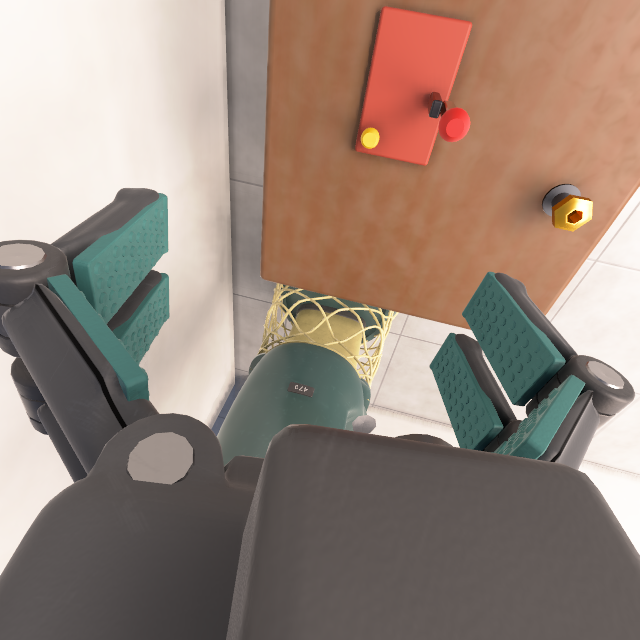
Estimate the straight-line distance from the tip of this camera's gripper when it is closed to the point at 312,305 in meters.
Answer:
1.374

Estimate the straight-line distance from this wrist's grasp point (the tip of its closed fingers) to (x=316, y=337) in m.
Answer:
1.233

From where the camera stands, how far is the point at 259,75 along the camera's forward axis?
122.7cm

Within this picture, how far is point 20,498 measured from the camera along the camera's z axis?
797 millimetres

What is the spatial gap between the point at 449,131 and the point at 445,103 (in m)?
0.105

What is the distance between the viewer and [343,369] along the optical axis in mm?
947

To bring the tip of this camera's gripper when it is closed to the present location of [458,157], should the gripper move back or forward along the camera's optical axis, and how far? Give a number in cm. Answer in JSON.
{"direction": "forward", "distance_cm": 42.5}

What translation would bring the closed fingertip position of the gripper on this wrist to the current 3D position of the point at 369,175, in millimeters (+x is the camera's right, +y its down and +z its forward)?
(84, -237, 470)

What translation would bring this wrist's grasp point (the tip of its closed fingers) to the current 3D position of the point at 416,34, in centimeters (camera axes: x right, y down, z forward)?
(12.8, -36.9, 33.5)

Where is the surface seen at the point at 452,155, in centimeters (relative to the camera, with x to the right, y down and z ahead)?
(21.0, -26.0, 56.0)

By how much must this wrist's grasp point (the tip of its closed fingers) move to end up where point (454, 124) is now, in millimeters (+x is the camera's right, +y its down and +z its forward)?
(141, -195, 236)

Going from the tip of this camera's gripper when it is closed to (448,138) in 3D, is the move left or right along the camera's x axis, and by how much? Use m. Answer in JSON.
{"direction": "right", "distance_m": 0.139}

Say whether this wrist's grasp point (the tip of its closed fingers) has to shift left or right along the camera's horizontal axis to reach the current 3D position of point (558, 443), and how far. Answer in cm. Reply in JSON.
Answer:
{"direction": "right", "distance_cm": 4.6}

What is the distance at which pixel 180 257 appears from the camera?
123.9 centimetres

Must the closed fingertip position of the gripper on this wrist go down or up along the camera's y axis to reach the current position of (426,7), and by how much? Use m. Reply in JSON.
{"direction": "up", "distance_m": 0.397}

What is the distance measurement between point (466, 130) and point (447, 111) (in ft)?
0.094

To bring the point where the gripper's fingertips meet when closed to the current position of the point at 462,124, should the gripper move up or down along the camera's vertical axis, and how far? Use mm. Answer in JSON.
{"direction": "up", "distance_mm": 194}

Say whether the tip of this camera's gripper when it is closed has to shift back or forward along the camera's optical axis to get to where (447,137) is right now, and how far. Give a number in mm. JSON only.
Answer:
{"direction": "forward", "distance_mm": 247}

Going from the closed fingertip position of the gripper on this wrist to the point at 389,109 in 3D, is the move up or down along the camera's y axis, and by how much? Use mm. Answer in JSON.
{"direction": "up", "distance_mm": 305}

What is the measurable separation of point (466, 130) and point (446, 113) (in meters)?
0.028
